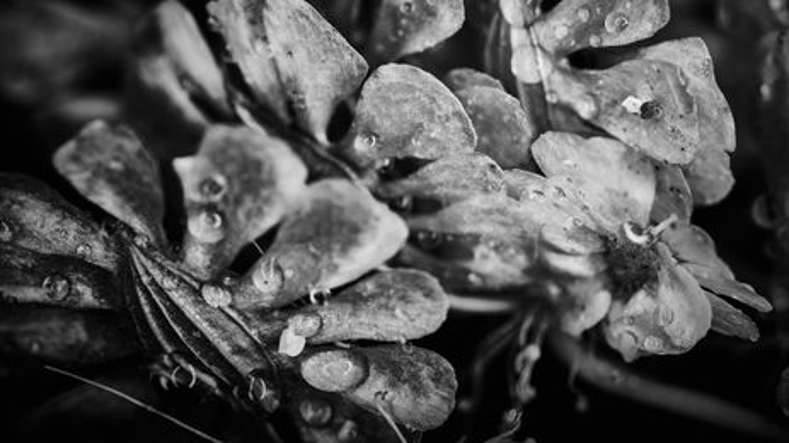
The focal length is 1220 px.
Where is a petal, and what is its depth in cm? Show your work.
Position in the image: (368, 310)
Edge pixels: (266, 327), (447, 297)
Size in pixels = sqrt((447 - 266)^2 + (327 - 297)^2) = 183 px
Actual size: about 1.0 cm
Distance from the camera = focal length * actual size / size in pixels = 1220 * 1.0 / 183 = 6.7 cm
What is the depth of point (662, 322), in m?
0.07
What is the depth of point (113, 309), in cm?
6.7
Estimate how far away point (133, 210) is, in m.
0.07
